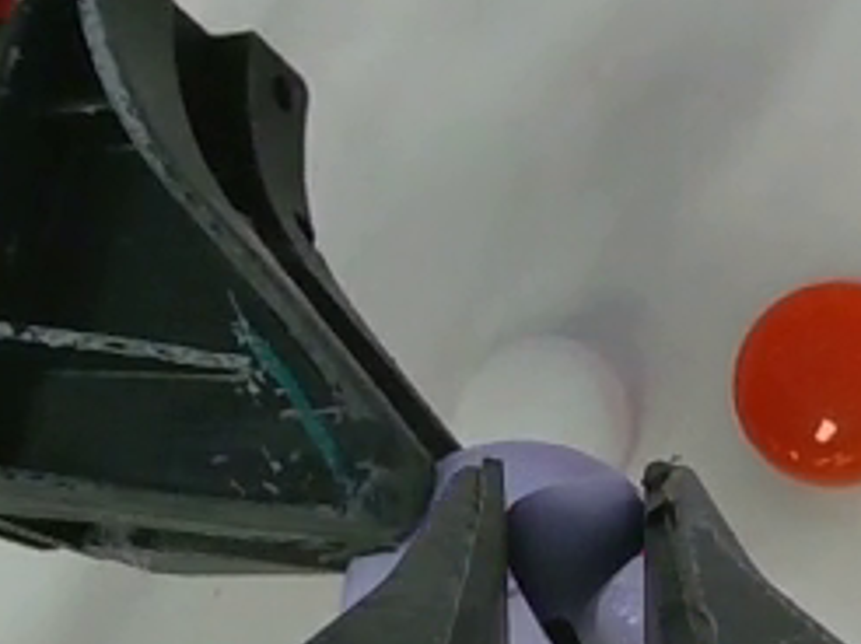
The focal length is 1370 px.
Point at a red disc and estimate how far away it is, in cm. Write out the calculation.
Position in the image: (834, 386)
Edge pixels: (838, 281), (838, 484)
Apparent size = 484 − 281 = 203 px
Physical size ≈ 4.7 cm
Depth = focal length × physical size / apparent size = 1370 × 4.7 / 203 = 31.7 cm
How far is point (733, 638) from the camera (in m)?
0.095
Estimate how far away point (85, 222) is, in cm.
21.1
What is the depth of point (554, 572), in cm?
14.2
